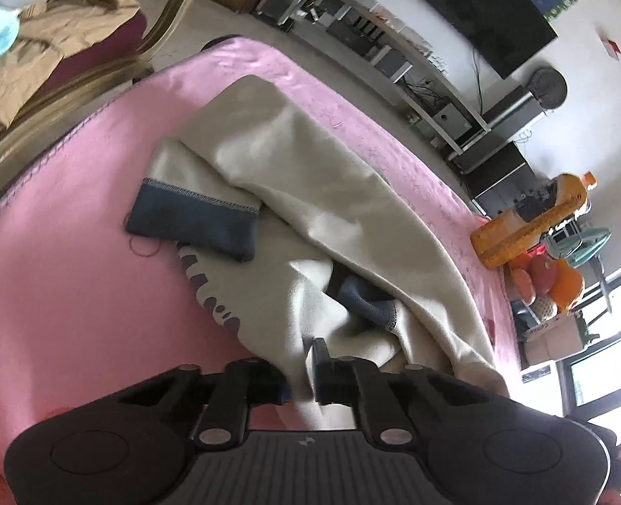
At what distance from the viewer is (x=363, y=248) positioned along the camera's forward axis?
229 millimetres

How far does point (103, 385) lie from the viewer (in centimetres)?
12.3

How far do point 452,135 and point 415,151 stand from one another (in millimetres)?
478

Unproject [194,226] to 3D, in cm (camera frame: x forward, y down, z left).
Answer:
(18.5, -1.7, 7.2)

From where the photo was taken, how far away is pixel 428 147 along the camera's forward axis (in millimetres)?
2196

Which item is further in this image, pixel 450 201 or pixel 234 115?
pixel 450 201

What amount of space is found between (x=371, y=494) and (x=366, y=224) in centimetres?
21.0

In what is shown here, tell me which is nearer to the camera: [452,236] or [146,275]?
[146,275]

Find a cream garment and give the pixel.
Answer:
[305,166]

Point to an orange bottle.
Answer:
(529,225)

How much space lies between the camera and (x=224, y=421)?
64 mm

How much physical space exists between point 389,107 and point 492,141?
34.14 inches

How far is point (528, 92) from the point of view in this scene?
1.710m

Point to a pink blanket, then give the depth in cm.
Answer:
(56,270), 13.4 cm

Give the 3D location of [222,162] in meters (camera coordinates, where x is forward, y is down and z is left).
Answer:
(0.210, -0.065, 0.063)

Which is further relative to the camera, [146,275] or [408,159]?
[408,159]

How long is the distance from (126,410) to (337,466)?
0.053 metres

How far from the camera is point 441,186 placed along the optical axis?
1.938 ft

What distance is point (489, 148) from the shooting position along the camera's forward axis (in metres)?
2.097

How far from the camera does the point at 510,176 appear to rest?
6.500 feet
